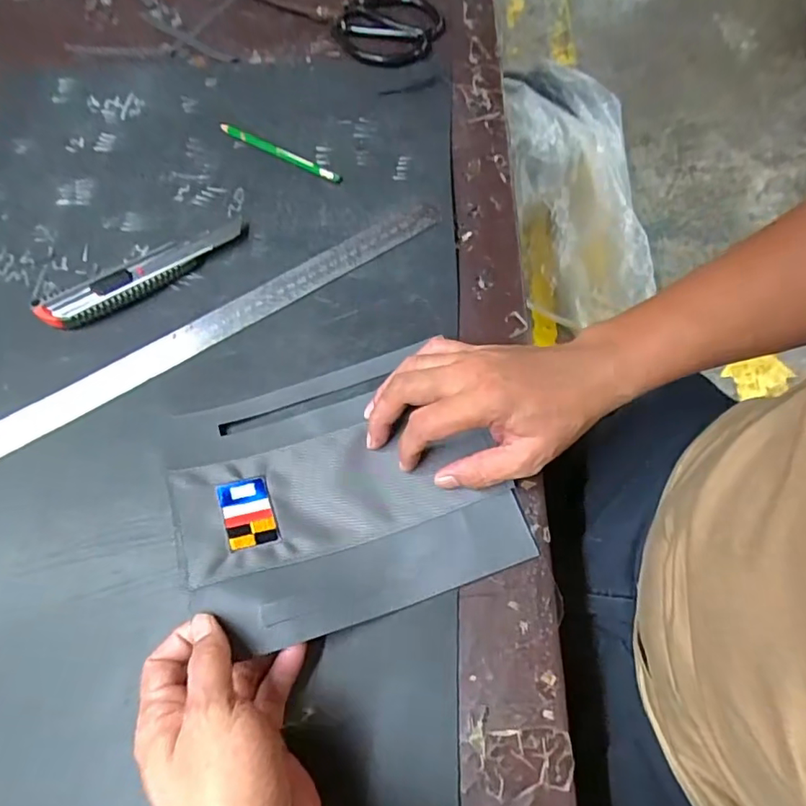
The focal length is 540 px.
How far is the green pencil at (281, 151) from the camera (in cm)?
49.9
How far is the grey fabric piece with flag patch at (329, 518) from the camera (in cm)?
36.5
